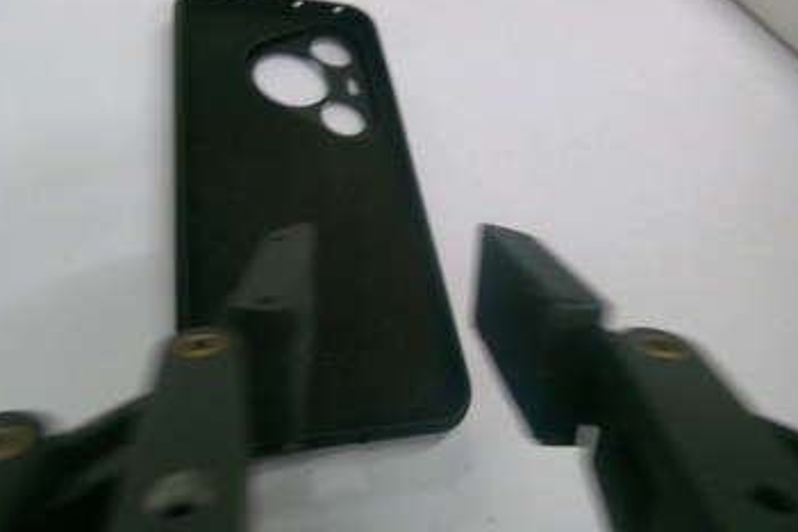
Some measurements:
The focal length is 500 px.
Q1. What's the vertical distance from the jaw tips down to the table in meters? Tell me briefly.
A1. The drop is 0.043 m.

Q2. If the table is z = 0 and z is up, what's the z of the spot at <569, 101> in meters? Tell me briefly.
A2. Its height is 0.000 m.

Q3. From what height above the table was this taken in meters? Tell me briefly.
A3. The camera is at 0.135 m.

